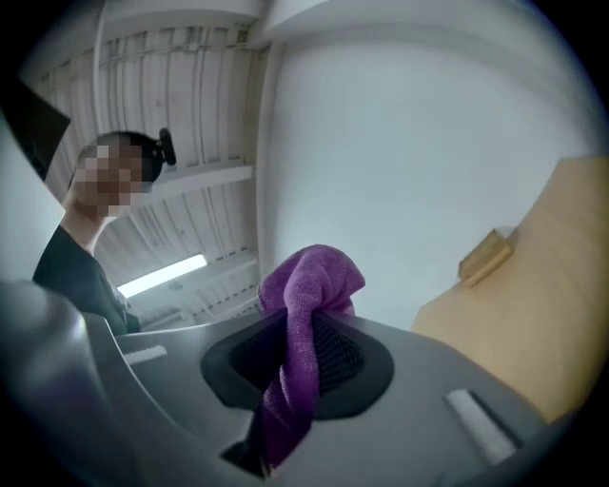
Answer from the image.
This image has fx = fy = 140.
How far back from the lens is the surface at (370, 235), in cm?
76.1

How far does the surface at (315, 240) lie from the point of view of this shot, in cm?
114.2

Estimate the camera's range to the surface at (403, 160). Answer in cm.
50.0

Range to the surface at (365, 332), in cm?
6.7

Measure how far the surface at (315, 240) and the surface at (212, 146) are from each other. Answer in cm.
134.5

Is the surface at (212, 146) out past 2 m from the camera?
no

